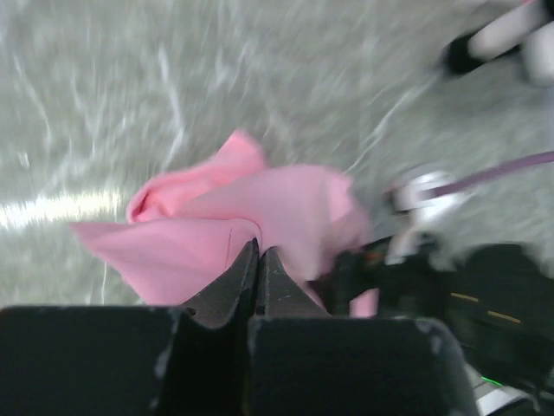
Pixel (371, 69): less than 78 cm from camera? Yes
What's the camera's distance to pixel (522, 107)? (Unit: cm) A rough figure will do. 57 cm, roughly.
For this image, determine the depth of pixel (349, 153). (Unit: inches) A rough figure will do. 17 in from the camera.
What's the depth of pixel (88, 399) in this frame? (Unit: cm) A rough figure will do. Depth: 3 cm.
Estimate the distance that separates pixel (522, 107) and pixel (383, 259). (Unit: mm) About 478 mm, straight-line.
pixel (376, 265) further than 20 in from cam No
